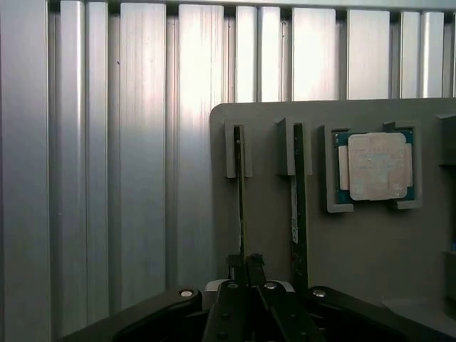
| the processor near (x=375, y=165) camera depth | 179 millimeters. |
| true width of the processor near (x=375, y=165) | 49 millimeters. |
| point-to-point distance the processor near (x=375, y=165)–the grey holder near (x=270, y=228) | 79 millimeters. |
